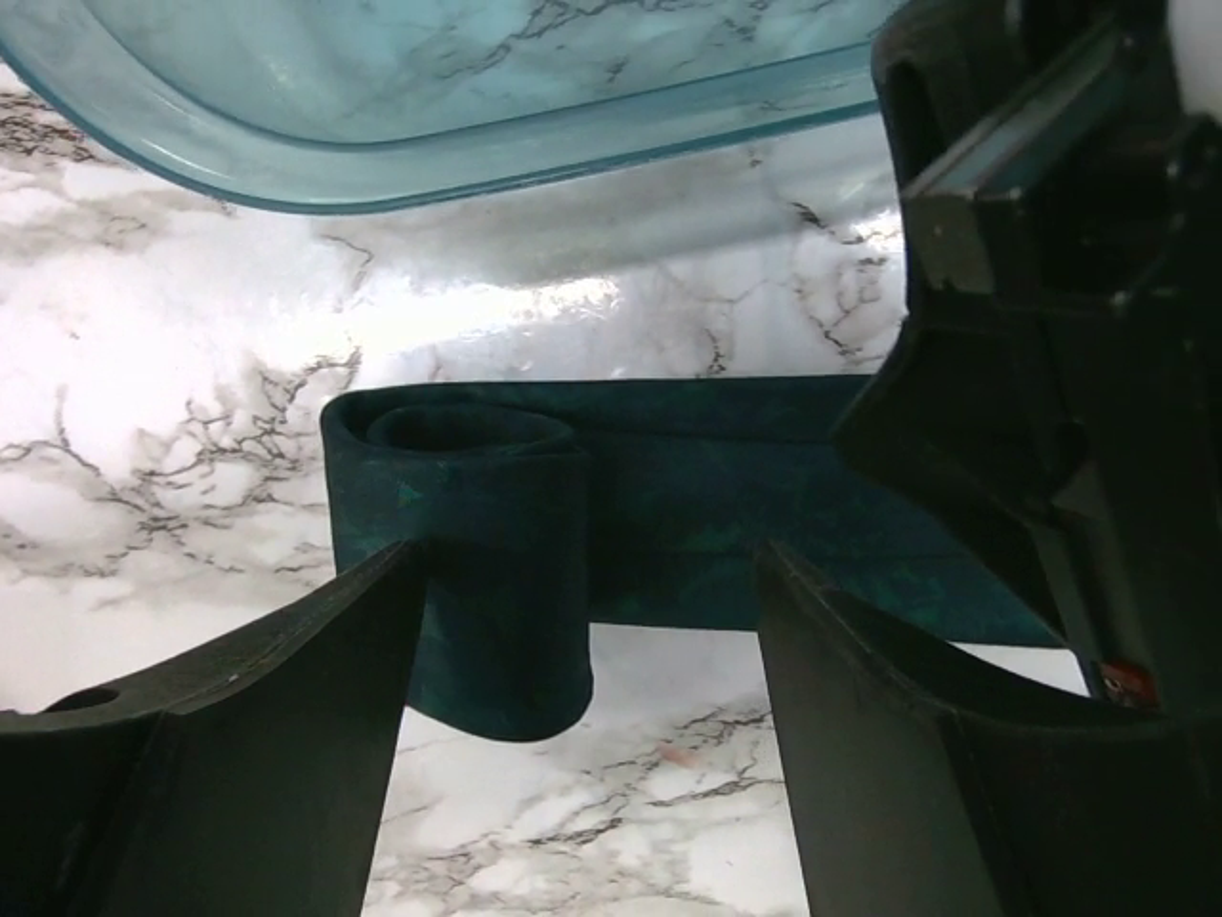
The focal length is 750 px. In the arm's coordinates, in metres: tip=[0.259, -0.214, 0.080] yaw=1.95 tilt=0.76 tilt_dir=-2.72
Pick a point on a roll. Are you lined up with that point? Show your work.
Roll: at (478, 572)
Going straight down, the gripper lands at: (590, 543)
Gap right in the image ~ -0.022 m
Gap up in the image ~ -0.003 m
Image right, in the arm's axes = (cos(yaw), sin(yaw)) = (cos(1.95), sin(1.95)) = (-0.370, 0.929)
Image up, in the arm's axes = (-sin(yaw), cos(yaw)) = (-0.929, -0.370)
Move = gap right * image right + gap up * image up = -0.022 * (-0.370, 0.929) + (-0.003) * (-0.929, -0.370) = (0.011, -0.019) m
Goal = tip + move = (0.259, -0.214) + (0.011, -0.019) = (0.270, -0.233) m
Length of the move = sqrt(0.011**2 + (-0.019)**2) = 0.022 m
Lined up (within 0.02 m)? 0.022 >= 0.02, so no
